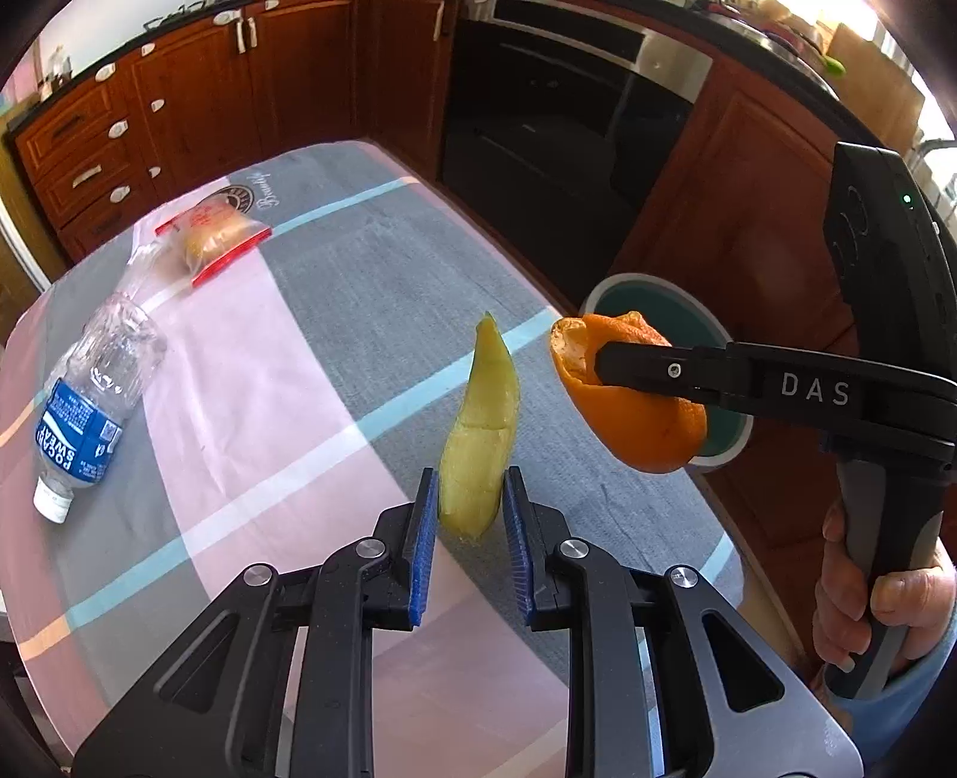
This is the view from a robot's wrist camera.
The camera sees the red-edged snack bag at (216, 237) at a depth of 0.23 m.
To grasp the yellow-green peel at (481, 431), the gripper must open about 0.02 m.
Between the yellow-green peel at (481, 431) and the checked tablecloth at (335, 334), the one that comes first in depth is the yellow-green peel.
